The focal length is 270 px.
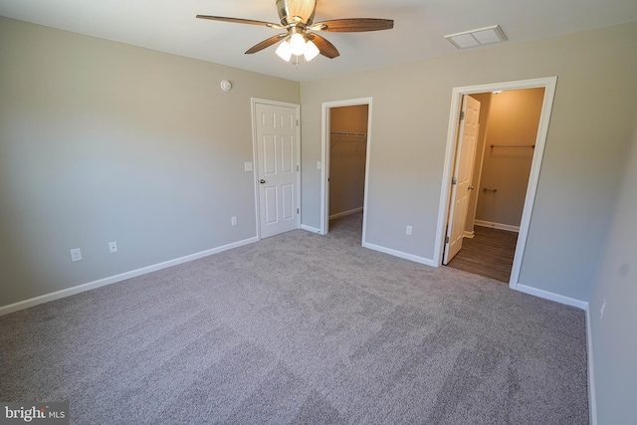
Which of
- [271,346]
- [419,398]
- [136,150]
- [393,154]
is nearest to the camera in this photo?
[419,398]

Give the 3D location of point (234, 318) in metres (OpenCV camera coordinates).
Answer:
(-0.71, 0.90, 2.32)

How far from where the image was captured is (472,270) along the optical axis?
3.31m

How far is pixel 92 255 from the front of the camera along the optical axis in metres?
2.74

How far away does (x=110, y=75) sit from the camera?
2.59m

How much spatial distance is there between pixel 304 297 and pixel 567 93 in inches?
116

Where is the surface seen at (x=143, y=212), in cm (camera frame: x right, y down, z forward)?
(-192, 0, 300)

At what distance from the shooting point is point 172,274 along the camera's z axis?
3105mm

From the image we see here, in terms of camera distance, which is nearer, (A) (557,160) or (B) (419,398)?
(B) (419,398)

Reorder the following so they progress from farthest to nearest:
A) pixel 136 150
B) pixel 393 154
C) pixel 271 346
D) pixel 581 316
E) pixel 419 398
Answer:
pixel 393 154, pixel 136 150, pixel 581 316, pixel 271 346, pixel 419 398

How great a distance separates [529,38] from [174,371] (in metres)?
3.83

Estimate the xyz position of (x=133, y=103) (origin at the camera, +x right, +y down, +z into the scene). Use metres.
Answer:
(-1.86, -1.10, 2.75)

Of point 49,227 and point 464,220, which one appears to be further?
point 464,220

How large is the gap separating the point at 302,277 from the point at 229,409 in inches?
63.5

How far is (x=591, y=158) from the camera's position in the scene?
7.58ft

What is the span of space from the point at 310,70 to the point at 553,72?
2.52 meters

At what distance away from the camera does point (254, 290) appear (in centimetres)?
279

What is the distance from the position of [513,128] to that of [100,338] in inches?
243

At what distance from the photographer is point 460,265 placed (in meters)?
3.44

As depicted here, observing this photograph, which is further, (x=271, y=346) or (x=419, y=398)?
(x=271, y=346)

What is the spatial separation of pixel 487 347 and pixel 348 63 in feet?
10.2

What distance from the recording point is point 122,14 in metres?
2.06

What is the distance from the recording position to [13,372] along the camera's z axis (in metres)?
1.74
